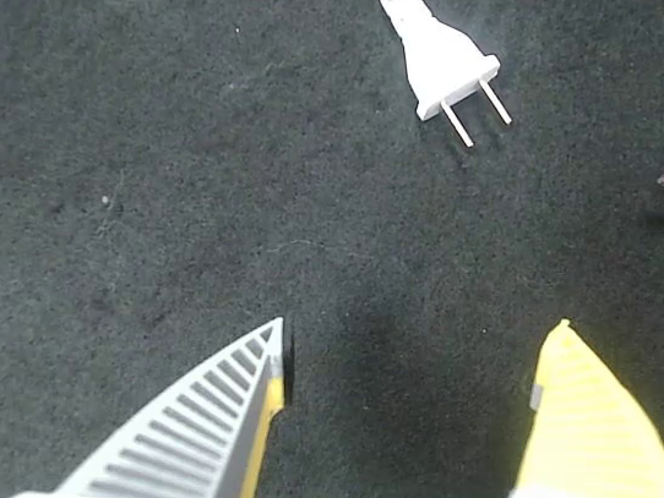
In the real scene, the loose white plug at (444, 63) and the point at (548, 129) are separated by 0.038 meters, point to point.
In this image, the depth of the point at (90, 25) is roughly 0.162 meters.
The depth of the loose white plug at (444, 63) is 0.156 meters.
Measured point to point, the point at (382, 196) and the point at (90, 25) are 0.099 meters apart.
The direct distance between the point at (70, 162) and the point at (379, 474) works out to 0.124 meters.
